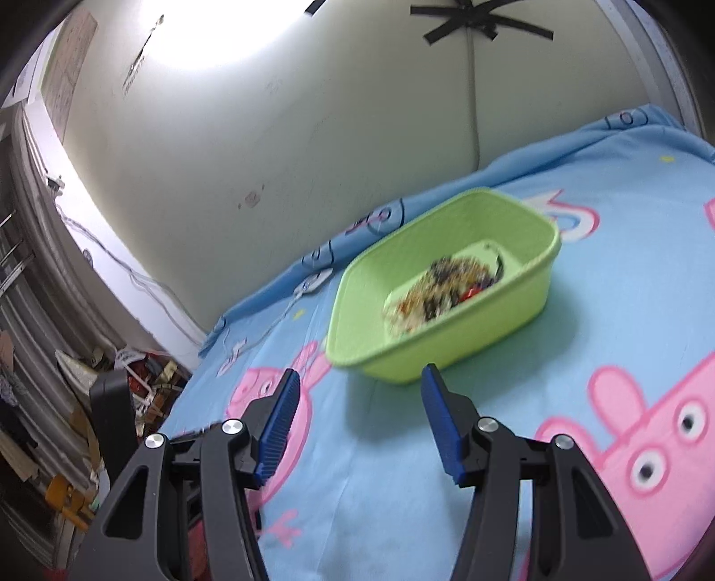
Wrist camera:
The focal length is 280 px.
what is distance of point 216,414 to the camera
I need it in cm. About 36.5 centimetres from the camera.
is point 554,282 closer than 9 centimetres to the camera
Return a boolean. false
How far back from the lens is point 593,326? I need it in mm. About 118 millimetres.
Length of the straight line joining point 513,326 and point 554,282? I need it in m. About 0.053 metres apart.
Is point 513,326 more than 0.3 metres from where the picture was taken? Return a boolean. false
